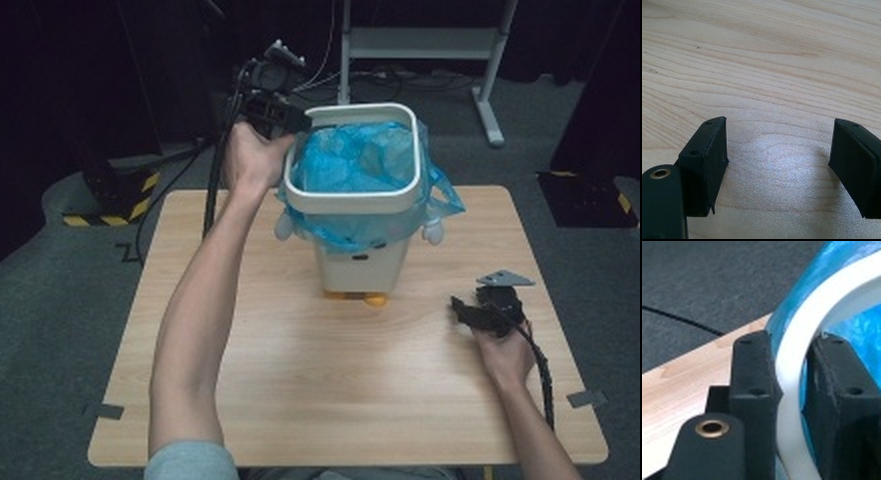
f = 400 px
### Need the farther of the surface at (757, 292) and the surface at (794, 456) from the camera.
Of the pair the surface at (757, 292) and the surface at (794, 456), the one farther out is the surface at (757, 292).

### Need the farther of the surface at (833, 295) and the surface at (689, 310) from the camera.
Of the pair the surface at (833, 295) and the surface at (689, 310), the one farther out is the surface at (689, 310).

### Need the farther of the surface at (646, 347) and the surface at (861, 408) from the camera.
Of the pair the surface at (646, 347) and the surface at (861, 408), the one farther out is the surface at (646, 347).

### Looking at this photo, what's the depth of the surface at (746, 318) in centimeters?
The surface at (746, 318) has a depth from the camera of 125.5 centimetres.

